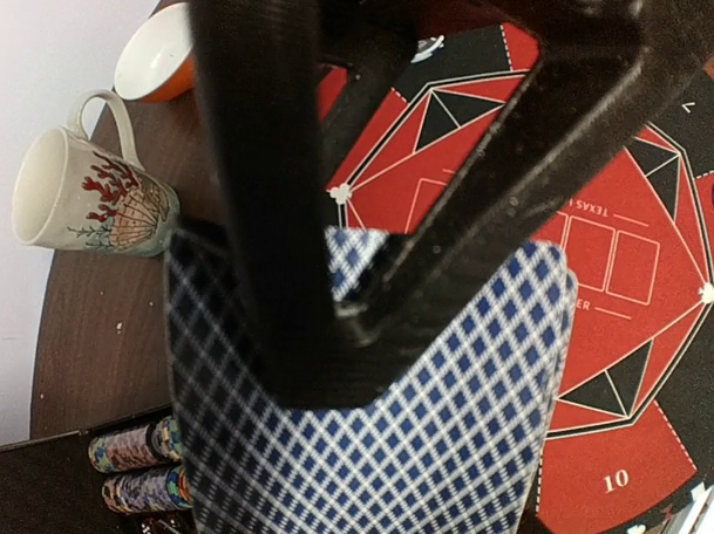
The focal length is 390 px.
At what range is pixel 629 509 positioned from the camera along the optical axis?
0.203 meters

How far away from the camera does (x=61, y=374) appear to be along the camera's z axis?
383mm

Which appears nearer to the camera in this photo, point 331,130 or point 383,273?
point 383,273

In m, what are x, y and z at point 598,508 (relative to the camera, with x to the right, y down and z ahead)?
(0.174, 0.175, 0.211)

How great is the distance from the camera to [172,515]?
28.9 cm

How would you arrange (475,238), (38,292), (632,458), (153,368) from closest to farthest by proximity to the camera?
(475,238), (632,458), (153,368), (38,292)

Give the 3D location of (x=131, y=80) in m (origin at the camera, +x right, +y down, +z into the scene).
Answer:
(-0.238, -0.197, 0.338)

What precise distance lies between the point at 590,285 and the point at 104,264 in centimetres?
45.6

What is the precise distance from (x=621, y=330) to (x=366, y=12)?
25.0 centimetres

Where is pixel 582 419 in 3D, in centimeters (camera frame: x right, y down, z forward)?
(15.4, 10.5, 22.6)

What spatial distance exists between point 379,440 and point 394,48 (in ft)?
0.335

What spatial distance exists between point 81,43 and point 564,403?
24.72 inches

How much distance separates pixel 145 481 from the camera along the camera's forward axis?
27.7 cm

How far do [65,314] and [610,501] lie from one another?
57.9 cm

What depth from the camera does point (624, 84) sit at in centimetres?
3.7

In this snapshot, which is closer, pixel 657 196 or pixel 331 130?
pixel 331 130

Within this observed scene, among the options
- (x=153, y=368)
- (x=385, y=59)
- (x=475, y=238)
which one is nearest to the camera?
(x=475, y=238)

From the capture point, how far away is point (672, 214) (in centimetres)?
22.2

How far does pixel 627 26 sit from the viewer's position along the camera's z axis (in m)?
0.033

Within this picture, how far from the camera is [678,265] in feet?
0.711

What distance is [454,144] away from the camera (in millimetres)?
276

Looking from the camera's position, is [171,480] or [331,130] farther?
[171,480]

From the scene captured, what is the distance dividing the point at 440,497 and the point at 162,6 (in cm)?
61.2
